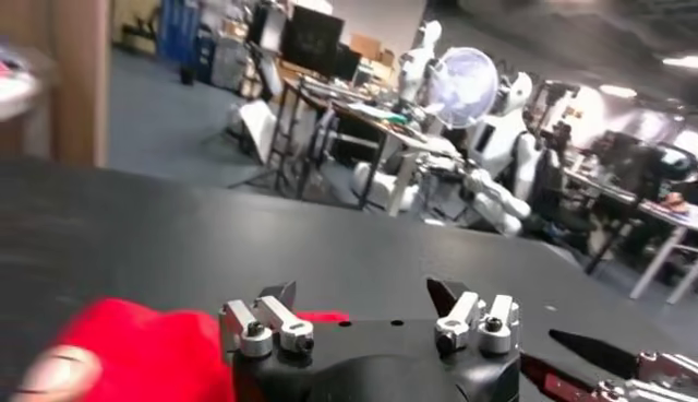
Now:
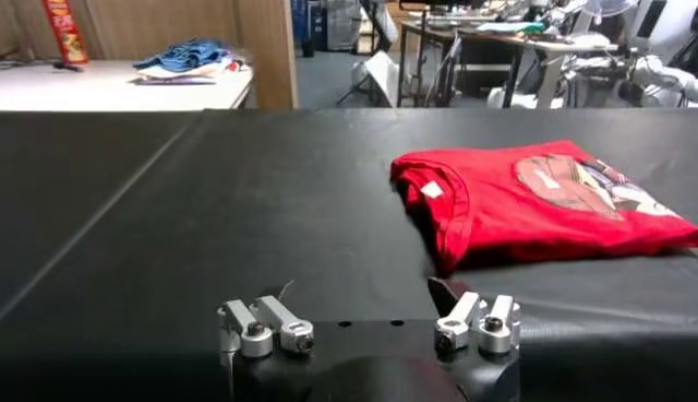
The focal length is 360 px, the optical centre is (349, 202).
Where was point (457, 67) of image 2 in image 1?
[332, 133]
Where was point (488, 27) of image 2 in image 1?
[359, 107]
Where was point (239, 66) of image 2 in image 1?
[12, 71]
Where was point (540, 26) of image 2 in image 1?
[403, 120]
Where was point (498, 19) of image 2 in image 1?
[373, 101]
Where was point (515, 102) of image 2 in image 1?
[377, 180]
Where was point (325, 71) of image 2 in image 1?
[201, 104]
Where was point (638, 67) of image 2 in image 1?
[473, 177]
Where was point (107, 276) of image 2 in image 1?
out of view
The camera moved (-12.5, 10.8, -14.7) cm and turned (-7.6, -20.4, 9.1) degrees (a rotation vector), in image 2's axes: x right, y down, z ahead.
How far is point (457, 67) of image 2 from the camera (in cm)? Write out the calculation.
In image 1: (332, 133)
Lens distortion: small
Without the rotation = (332, 133) rotated by (7.6, 20.4, -9.1) degrees = (449, 71)
Disparity in x = 449 - 457 = -8 px, too small to triangulate
Estimated depth: about 398.6 cm
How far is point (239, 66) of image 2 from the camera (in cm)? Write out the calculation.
In image 1: (12, 71)
Lens distortion: small
Without the rotation = (12, 71) rotated by (7.6, 20.4, -9.1) degrees = (174, 87)
Disparity in x = 174 - 239 = -65 px
Pixels from centre = 174 - 349 = -175 px
Depth = (focal length * move right - pixels from centre * move ahead) / disparity = (360 * (-12.5) - (-175) * (-14.7)) / (-65) = (-4500 - 2572.5) / (-65) = -7072.5 / (-65) = 108.8 cm
